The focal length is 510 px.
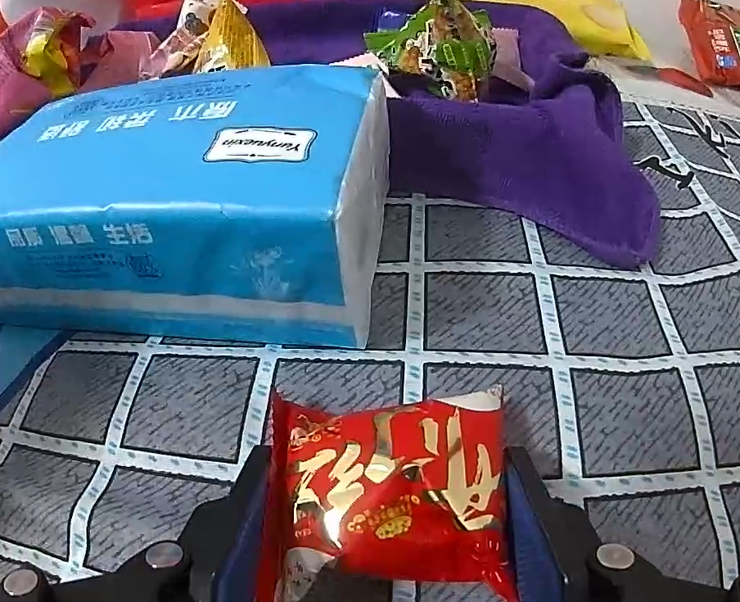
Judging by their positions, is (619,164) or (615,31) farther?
(615,31)

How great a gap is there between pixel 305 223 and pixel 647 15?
48.4 centimetres

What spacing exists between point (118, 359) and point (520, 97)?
22.9 cm

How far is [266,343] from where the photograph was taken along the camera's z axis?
5.92 inches

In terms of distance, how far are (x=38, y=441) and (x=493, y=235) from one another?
0.564 feet

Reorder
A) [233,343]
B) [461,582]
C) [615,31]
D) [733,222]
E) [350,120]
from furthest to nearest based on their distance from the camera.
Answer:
[615,31] > [733,222] > [233,343] > [350,120] > [461,582]

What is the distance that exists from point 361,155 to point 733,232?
0.526 ft

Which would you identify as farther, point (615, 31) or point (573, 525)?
point (615, 31)

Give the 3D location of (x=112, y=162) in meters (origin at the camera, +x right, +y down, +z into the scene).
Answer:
(-0.073, -0.040, 0.127)

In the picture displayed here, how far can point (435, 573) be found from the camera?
0.09 meters

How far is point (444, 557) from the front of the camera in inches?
3.50

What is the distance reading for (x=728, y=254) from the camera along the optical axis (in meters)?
0.16

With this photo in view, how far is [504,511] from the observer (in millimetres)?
94

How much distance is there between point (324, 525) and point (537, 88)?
207 mm

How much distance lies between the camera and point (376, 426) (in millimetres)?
107

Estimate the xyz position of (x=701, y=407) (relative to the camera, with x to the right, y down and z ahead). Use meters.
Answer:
(0.098, 0.030, 0.123)

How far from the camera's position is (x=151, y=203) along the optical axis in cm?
11.5

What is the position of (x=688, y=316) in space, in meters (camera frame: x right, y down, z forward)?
(0.108, 0.004, 0.148)

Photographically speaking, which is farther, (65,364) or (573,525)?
(65,364)

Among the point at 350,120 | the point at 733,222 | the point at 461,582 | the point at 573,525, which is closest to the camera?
the point at 573,525

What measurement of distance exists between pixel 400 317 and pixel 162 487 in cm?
8.7

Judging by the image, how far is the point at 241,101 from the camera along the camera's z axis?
0.457 ft

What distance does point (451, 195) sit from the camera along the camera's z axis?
19.7 centimetres
